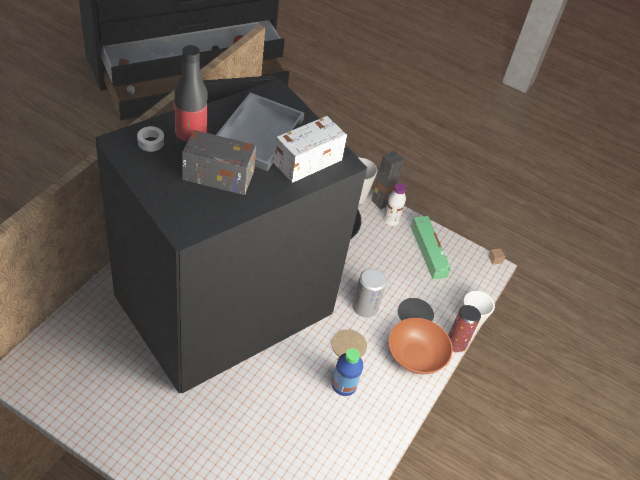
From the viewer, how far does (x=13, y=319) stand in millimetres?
1763

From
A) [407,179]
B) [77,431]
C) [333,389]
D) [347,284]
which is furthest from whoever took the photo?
[407,179]

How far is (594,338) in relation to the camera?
2852 millimetres

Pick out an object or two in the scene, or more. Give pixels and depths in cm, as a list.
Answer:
- coaster (415, 309): 201.3 cm
- bowl (420, 346): 194.3 cm

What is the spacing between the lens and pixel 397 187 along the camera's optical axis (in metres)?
2.11

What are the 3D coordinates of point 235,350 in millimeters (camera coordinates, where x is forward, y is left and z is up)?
(1797, 190, -249)

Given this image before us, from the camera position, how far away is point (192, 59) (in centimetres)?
139.9

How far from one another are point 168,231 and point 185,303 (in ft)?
0.57

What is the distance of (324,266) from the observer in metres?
1.78

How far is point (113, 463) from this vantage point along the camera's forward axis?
1.66 metres

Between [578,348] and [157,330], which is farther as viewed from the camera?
[578,348]

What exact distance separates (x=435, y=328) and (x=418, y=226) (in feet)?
1.07

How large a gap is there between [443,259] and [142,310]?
0.79 m

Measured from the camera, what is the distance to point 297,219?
1570 mm

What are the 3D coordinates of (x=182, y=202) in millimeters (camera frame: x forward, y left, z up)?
(1479, 255, 69)

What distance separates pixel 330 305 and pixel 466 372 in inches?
36.81

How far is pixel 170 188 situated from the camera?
1.50 meters

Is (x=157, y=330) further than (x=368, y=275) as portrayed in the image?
No
